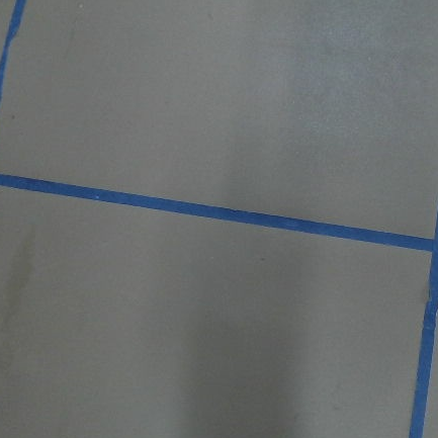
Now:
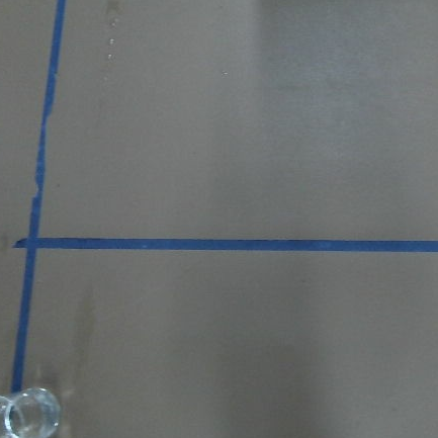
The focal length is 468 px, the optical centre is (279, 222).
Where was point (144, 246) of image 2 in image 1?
[96, 196]
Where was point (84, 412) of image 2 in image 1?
[8, 364]
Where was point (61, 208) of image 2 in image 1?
[12, 142]
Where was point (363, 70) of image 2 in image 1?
[364, 37]
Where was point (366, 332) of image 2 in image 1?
[321, 323]
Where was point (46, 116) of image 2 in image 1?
[9, 39]
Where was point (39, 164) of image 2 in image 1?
out of view
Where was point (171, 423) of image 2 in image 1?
[99, 389]
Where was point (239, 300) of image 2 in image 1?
[190, 270]
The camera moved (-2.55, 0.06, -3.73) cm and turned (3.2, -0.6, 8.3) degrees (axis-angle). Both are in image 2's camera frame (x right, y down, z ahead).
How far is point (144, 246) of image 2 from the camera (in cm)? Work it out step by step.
Same point in image 1: (96, 196)
Lens distortion: small
Corrected for the turn = (96, 196) rotated by (-3.2, 0.6, -8.3) degrees = (102, 248)
Shift in x = 102 − 144 = -42 px
Pixels from centre = 102 − 279 = -177 px
Depth = (focal length × move right − pixels from centre × move ahead) / shift = (468 × (-2.55) − (-177) × (-3.73)) / (-42) = (-1193.4 − 660.21) / (-42) = -1853.61 / (-42) = 44.1 cm
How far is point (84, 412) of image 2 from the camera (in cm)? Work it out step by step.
Same point in image 1: (8, 364)
Lens distortion: small
Corrected for the turn = (8, 364) rotated by (-3.2, 0.6, -8.3) degrees = (34, 430)
Shift in x = 34 − 84 = -50 px
Pixels from centre = 34 − 279 = -245 px
Depth = (focal length × move right − pixels from centre × move ahead) / shift = (468 × (-2.55) − (-245) × (-3.73)) / (-50) = (-1193.4 − 913.85) / (-50) = -2107.25 / (-50) = 42.1 cm
